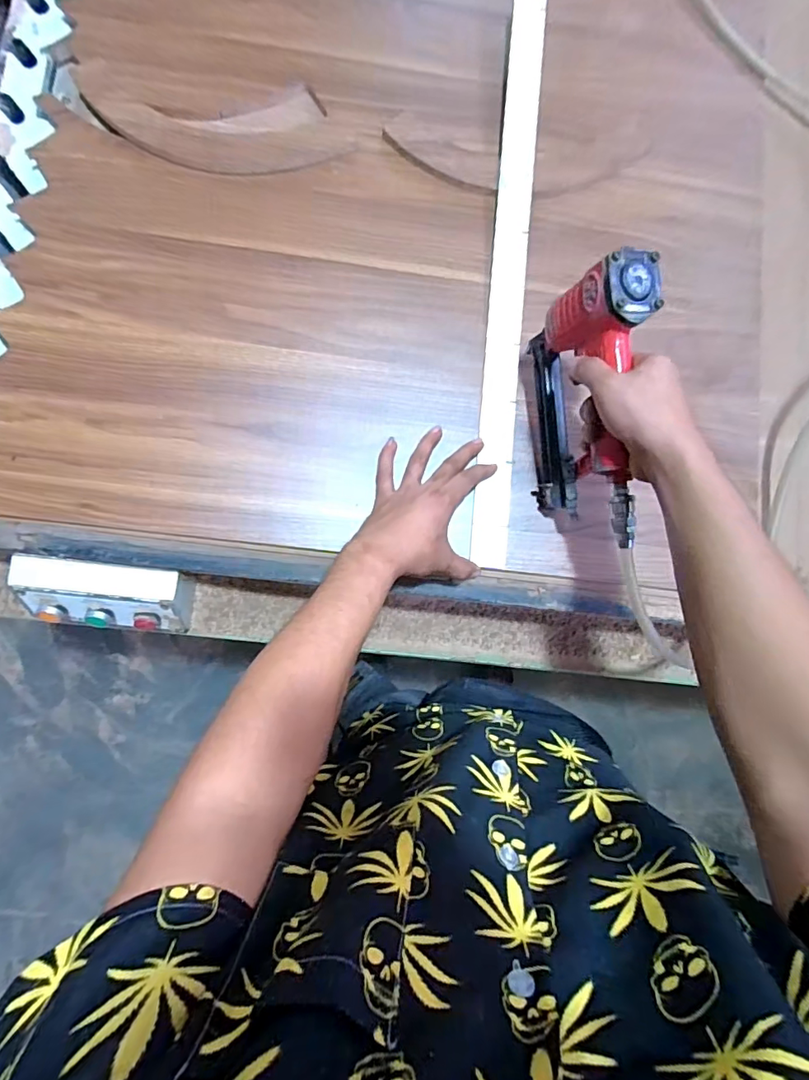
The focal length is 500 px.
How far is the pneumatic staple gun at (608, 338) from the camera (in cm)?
50.4
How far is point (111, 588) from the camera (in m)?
0.58
